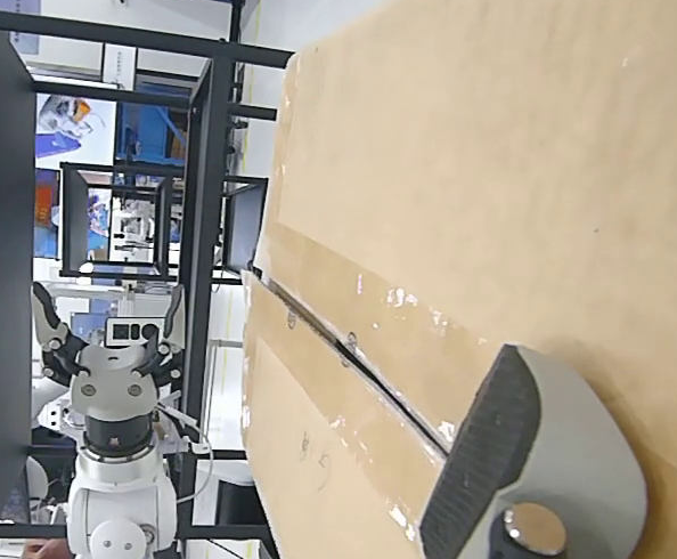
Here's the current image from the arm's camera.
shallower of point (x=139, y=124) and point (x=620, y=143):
point (x=620, y=143)
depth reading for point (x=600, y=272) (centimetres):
10.0
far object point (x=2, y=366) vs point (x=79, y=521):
point (x=2, y=366)
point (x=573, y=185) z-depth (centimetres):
10.7
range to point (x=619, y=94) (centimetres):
9.9
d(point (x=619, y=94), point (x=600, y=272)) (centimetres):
2.9
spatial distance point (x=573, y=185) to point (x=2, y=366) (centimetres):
88.6
